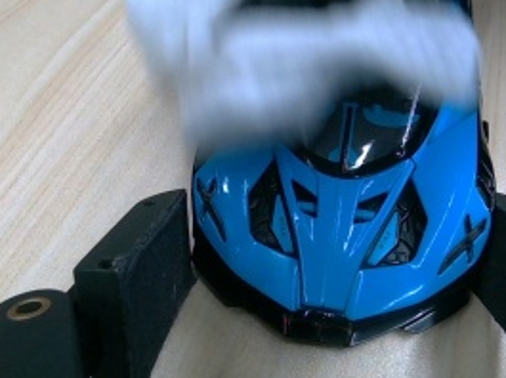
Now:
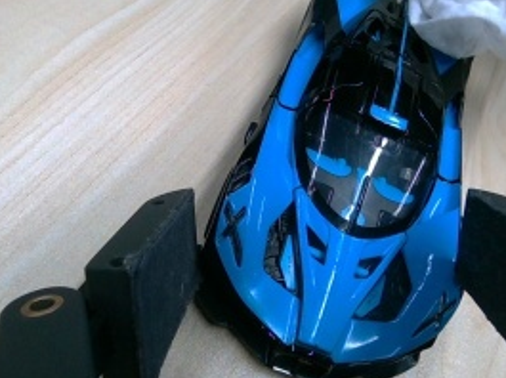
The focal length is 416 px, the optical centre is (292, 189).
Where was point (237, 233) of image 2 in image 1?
[214, 207]
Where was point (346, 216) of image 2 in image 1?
[336, 158]
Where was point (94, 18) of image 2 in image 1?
[72, 27]
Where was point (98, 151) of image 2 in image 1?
[89, 154]
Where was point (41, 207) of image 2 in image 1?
[42, 218]
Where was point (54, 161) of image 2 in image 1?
[50, 173]
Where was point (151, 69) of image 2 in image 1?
[131, 61]
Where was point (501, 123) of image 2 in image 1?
out of view
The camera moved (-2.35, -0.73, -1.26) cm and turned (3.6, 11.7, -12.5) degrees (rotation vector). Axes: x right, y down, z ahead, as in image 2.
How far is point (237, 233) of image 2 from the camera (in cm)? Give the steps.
Same point in image 1: (214, 207)
Lens distortion: small
Without the rotation = (214, 207) rotated by (-3.6, -11.7, 12.5) degrees = (116, 207)
Parallax in x = 116 - 237 = -121 px
Pixels from centre = 116 - 292 = -176 px
Depth = (focal length * move right - pixels from centre * move ahead) / parallax = (416 * (-2.35) - (-176) * (-1.26)) / (-121) = (-977.6 - 221.76) / (-121) = -1199.36 / (-121) = 9.9 cm
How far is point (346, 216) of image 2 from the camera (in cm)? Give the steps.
Same point in image 1: (336, 158)
Lens distortion: small
Without the rotation = (336, 158) rotated by (-3.6, -11.7, 12.5) degrees = (254, 185)
Parallax in x = 254 - 346 = -92 px
Pixels from centre = 254 - 292 = -38 px
Depth = (focal length * move right - pixels from centre * move ahead) / parallax = (416 * (-2.35) - (-38) * (-1.26)) / (-92) = (-977.6 - 47.88) / (-92) = -1025.48 / (-92) = 11.1 cm
